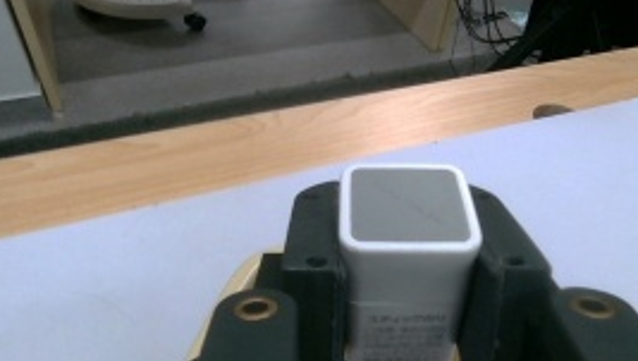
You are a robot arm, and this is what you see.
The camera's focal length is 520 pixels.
How far is pixel (636, 139) to the white tube at (405, 304)? Report lengths in inches.
About 15.8 in.

How far is pixel (512, 123) to pixel (333, 166)? Report lengths in inches.
About 7.2 in.

How far is pixel (46, 264) to pixel (567, 206)? Report lengths in inches.
About 12.7 in.

How far is pixel (316, 120) to pixel (476, 257)? Report lengths in inches.
About 13.8 in.

Which sits closer to the camera, the white tube at (405, 304) or pixel (512, 123), in this frame?
The white tube at (405, 304).

